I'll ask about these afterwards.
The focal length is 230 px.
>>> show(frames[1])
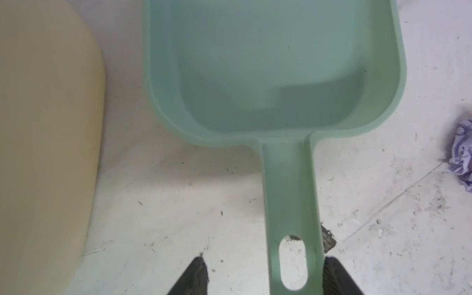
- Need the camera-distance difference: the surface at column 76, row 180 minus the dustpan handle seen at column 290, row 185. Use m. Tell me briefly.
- 0.02 metres more distance.
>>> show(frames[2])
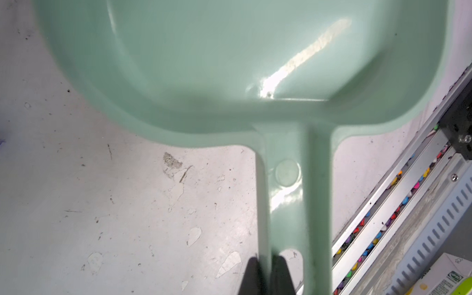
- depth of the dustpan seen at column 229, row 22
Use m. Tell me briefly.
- Estimated at 0.09 metres.
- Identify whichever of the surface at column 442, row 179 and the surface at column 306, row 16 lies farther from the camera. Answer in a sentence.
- The surface at column 442, row 179 is further away.
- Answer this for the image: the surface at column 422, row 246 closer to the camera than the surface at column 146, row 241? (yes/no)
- No
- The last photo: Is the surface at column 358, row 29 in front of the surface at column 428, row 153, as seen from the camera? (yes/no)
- Yes
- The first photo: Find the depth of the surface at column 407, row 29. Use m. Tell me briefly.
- 0.14 metres or so.
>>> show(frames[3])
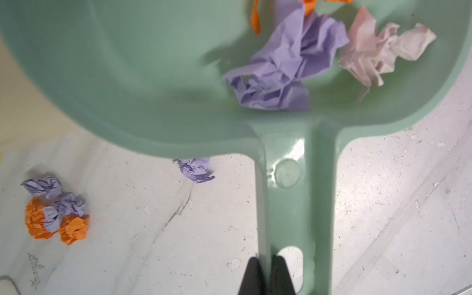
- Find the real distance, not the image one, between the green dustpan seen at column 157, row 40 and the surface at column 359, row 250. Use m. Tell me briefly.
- roughly 0.32 metres
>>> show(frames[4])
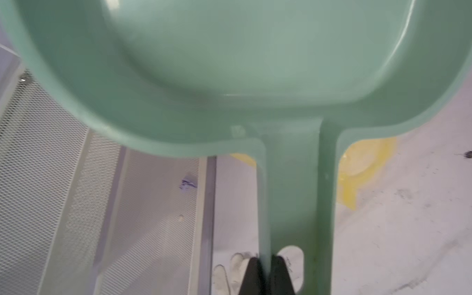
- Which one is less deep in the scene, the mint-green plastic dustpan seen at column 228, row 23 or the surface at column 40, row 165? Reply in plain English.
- Going with the mint-green plastic dustpan seen at column 228, row 23.
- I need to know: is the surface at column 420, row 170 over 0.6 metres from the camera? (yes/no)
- No
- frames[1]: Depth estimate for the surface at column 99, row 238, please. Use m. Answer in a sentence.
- The surface at column 99, row 238 sits about 0.16 metres away.
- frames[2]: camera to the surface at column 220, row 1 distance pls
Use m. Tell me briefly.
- About 0.09 metres from the camera.
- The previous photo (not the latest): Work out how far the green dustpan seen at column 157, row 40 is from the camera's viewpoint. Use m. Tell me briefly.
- Close to 0.09 metres.
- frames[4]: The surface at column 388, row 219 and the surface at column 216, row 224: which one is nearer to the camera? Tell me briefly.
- Going with the surface at column 388, row 219.
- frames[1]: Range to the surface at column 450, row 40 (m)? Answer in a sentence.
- That's 0.14 metres.
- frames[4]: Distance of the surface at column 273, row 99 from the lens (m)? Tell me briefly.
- Roughly 0.10 metres.
